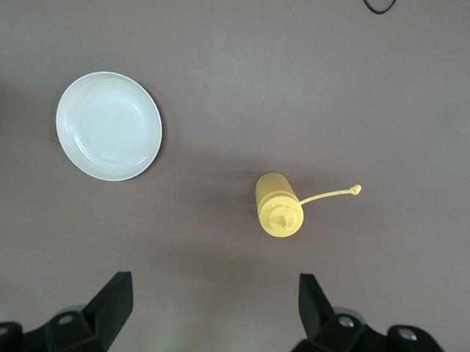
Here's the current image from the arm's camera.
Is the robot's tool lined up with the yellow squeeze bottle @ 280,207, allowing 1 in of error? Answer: no
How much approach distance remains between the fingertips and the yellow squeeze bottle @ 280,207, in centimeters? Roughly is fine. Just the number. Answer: 22
